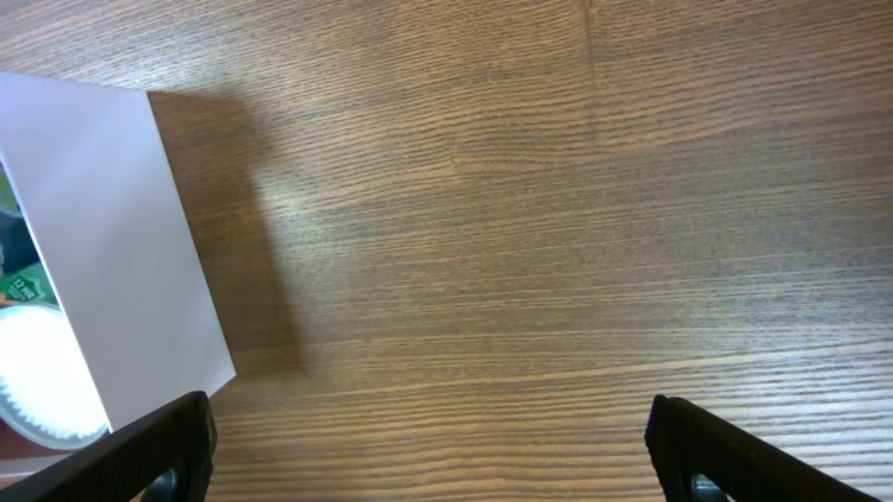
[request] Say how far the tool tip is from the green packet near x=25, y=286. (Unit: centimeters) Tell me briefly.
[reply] 24 centimetres, roughly.
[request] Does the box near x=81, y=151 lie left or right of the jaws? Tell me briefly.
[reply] Hmm, left.
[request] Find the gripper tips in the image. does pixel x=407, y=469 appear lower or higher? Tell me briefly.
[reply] Pixel x=407, y=469 is lower in the image.
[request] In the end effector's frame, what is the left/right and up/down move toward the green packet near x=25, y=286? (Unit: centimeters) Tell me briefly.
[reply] Move 20 centimetres to the left and 4 centimetres down.
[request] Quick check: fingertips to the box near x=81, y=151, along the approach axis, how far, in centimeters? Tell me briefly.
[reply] About 15 centimetres.
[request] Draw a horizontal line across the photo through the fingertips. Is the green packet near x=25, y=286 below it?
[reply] No.
